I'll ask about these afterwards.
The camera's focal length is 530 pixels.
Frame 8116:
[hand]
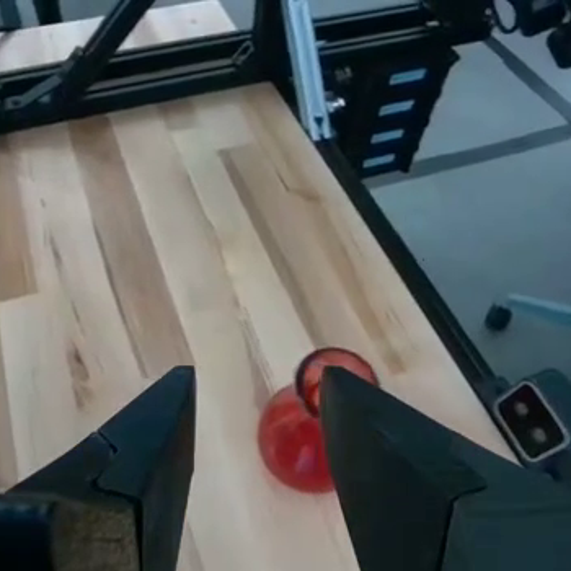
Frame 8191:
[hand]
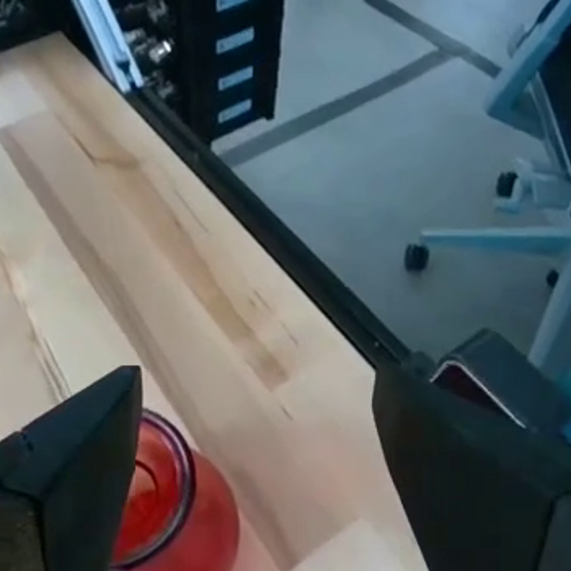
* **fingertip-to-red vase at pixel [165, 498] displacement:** 0.9 inches to the left / 1.7 inches down / 0.8 inches forward
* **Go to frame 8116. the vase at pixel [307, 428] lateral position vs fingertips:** 1.6 inches to the right
